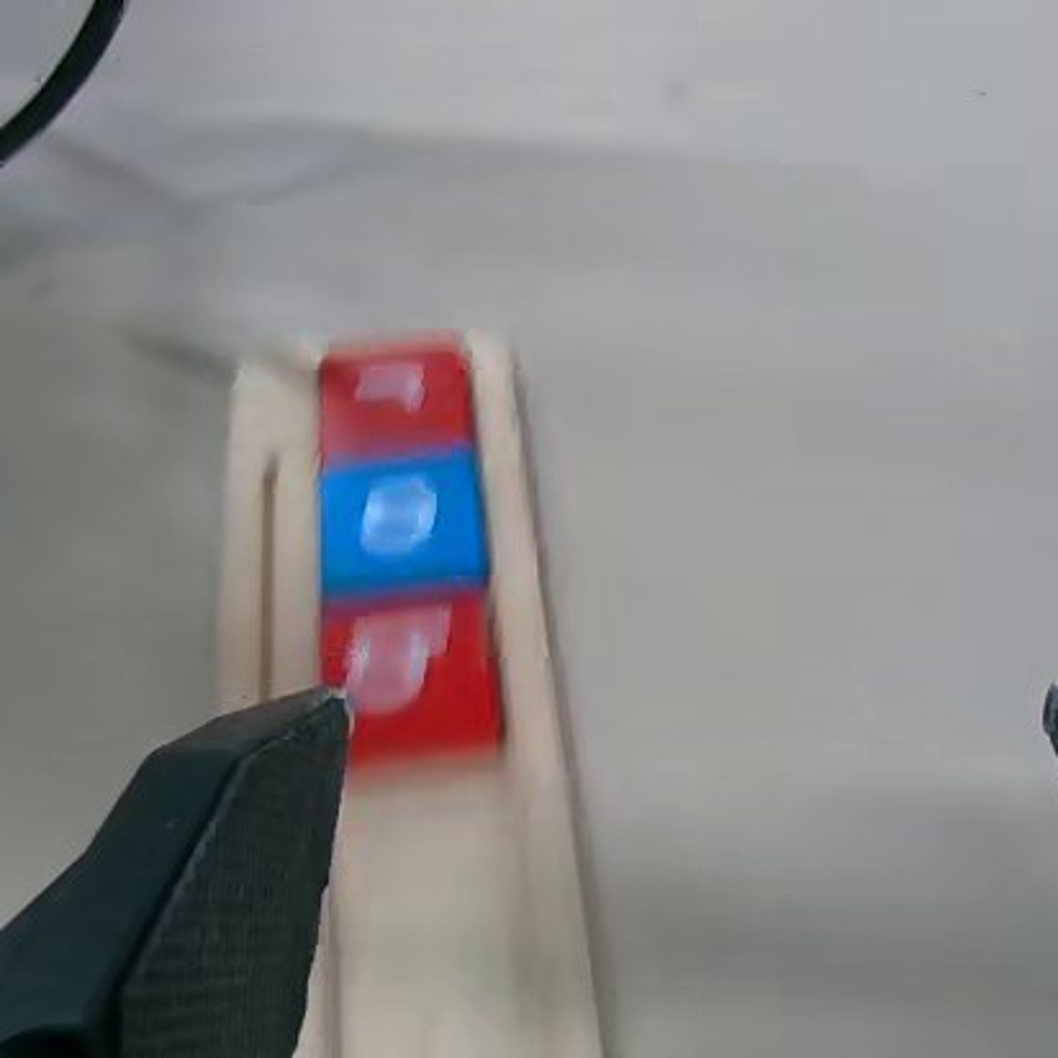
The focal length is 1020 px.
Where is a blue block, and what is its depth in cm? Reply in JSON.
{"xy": [401, 525], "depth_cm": 19.7}
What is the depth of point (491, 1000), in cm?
16.2
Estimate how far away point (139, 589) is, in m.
0.198
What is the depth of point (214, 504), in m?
0.209
